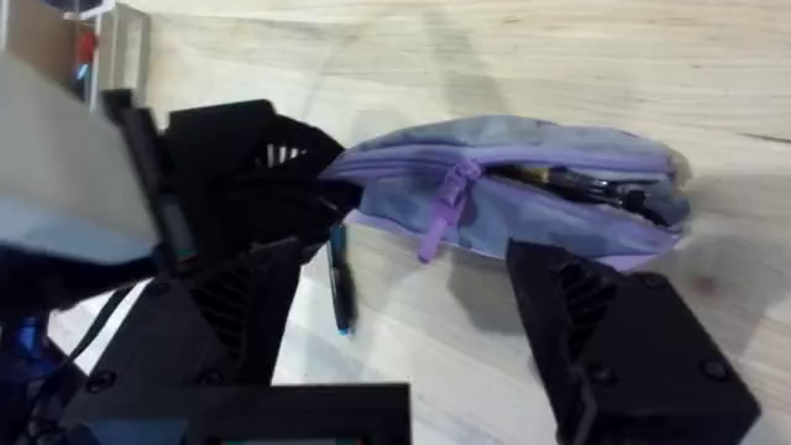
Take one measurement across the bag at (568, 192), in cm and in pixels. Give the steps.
True size ≈ 17.4 cm
Edges: (358, 184), (684, 197)
Size in pixels = √((684 − 358)² + (197 − 184)²) = 326 px
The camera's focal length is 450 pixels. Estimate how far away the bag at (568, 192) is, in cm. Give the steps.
Distance = focal length × true size / size in pixels = 450 × 17.4 / 326 = 24.0 cm
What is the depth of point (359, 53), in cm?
39.5
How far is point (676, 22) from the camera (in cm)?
26.7
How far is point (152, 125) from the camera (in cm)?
20.2
